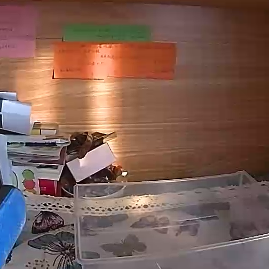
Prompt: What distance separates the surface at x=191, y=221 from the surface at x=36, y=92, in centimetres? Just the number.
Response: 32.3

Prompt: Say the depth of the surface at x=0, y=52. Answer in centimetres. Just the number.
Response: 46.4

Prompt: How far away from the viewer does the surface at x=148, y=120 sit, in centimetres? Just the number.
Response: 54.4

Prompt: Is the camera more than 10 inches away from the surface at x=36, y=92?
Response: Yes.

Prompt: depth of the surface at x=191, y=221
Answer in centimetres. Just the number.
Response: 45.9

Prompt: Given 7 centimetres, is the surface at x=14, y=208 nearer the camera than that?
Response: No.

